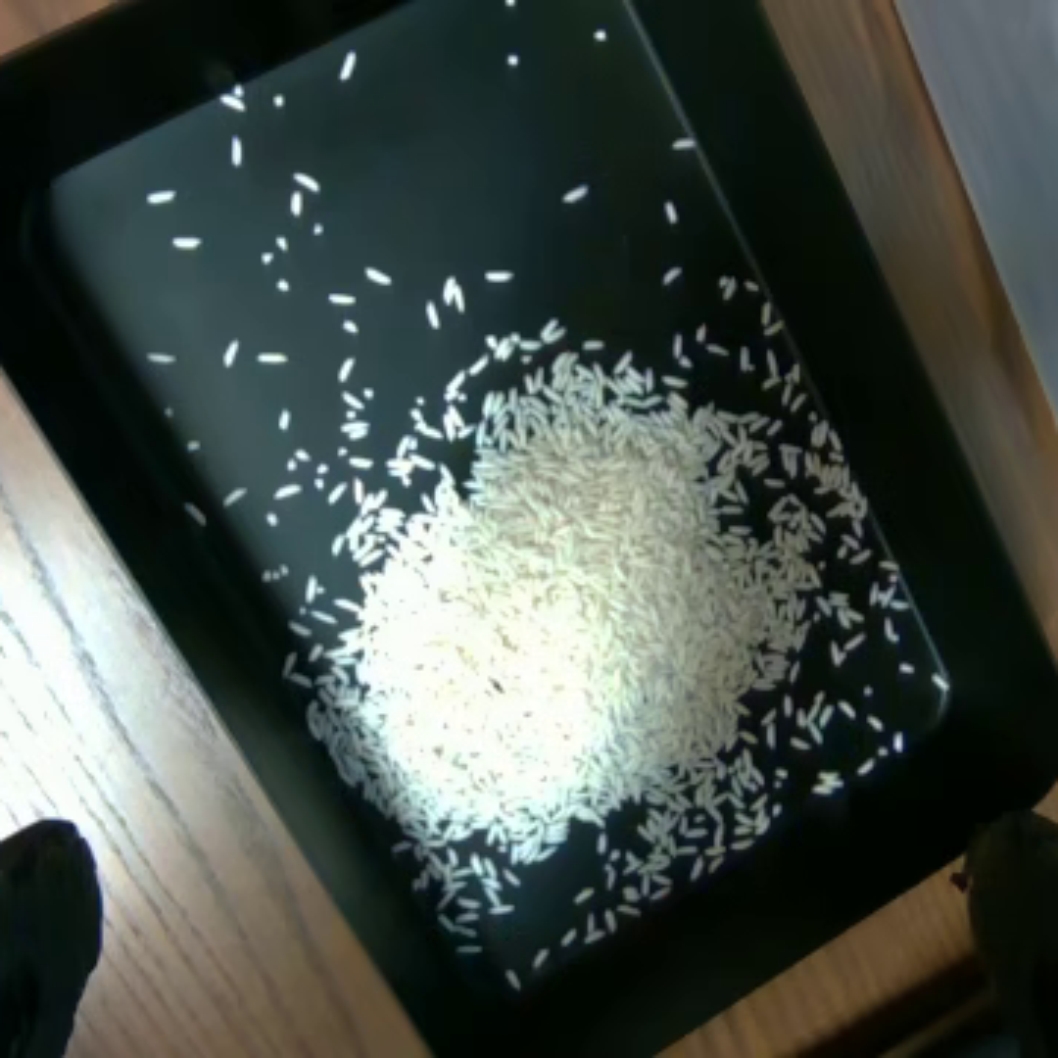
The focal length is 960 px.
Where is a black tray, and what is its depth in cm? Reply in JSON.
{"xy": [27, 210], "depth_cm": 22.4}
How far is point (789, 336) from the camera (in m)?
0.264
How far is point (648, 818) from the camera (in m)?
0.270
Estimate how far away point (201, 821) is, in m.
0.251
